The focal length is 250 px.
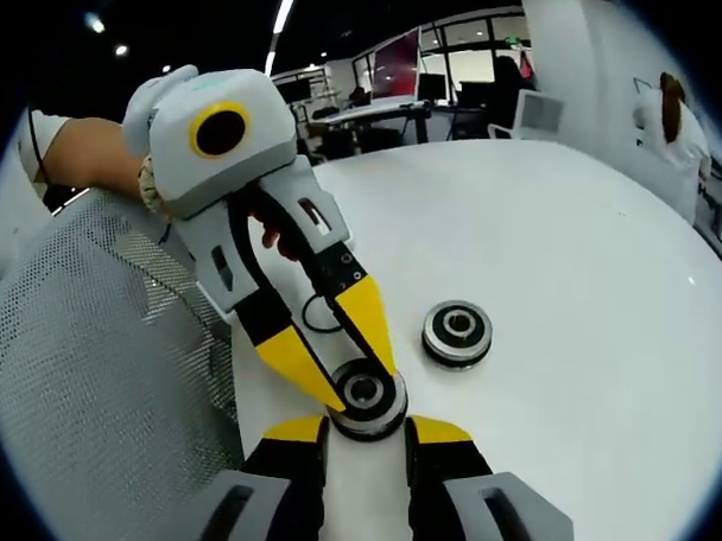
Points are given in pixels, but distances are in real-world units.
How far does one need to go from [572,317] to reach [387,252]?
0.564ft

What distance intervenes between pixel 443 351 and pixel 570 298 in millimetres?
133

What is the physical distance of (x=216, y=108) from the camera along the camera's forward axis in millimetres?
75

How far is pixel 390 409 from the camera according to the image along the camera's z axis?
10.5 centimetres

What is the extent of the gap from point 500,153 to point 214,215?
610 millimetres

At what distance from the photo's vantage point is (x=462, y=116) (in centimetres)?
154.5

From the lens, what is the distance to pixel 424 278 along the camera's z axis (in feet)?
0.641

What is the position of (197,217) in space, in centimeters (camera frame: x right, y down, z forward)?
(-8.7, -3.0, 11.1)

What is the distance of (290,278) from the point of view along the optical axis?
0.222m

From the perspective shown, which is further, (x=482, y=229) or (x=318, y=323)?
(x=482, y=229)

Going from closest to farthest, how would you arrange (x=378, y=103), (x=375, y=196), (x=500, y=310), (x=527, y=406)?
(x=527, y=406)
(x=500, y=310)
(x=375, y=196)
(x=378, y=103)

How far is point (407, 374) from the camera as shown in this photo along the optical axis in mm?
136

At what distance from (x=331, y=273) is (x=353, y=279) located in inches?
0.41

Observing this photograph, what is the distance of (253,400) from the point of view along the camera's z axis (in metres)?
0.134

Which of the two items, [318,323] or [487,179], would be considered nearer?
[318,323]

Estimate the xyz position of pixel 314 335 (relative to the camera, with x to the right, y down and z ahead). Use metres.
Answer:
(-0.033, 0.045, 0.169)

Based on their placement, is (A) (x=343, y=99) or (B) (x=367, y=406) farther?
(A) (x=343, y=99)

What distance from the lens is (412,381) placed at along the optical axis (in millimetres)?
132

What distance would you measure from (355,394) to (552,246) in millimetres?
239

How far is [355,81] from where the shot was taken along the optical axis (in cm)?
384.1

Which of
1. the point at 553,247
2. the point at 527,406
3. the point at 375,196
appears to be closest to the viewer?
the point at 527,406

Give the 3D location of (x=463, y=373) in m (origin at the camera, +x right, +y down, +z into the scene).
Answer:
(0.060, 0.059, 0.129)

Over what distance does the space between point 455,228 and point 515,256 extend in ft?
0.232
